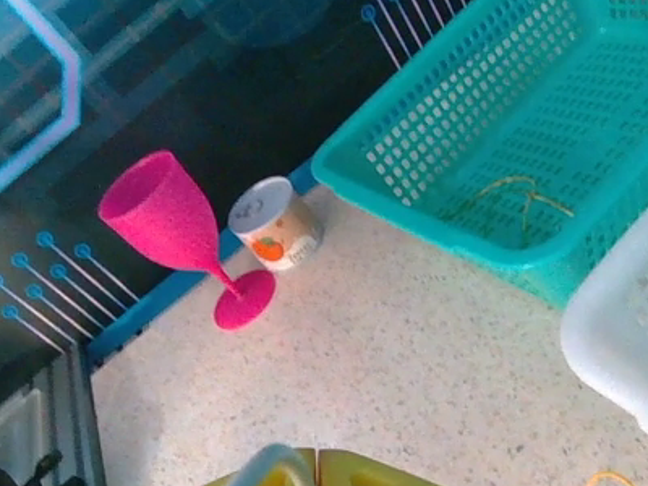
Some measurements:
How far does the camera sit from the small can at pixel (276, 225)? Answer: approx. 23.5 inches
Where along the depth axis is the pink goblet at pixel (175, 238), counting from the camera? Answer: approx. 21.5 inches
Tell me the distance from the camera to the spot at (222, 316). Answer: approx. 25.1 inches
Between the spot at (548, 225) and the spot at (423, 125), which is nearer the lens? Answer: the spot at (548, 225)
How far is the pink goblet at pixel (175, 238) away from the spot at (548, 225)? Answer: approx. 12.0 inches
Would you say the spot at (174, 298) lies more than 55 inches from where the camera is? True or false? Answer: false
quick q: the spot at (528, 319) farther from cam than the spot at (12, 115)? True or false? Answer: false
